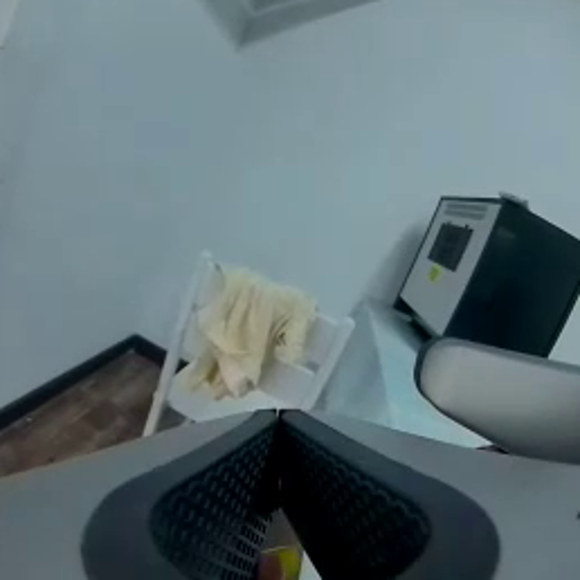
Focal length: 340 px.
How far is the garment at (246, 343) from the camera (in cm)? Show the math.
Real size ≈ 24.0 cm
Opposite edges: (227, 397), (269, 283)
Size in pixels = √((269 - 227)² + (397 - 283)²) = 121 px
Depth = focal length × real size / size in pixels = 340 × 24.0 / 121 = 67.4 cm
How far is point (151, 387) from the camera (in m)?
1.456
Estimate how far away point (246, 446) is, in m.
0.088
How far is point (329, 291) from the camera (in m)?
1.430
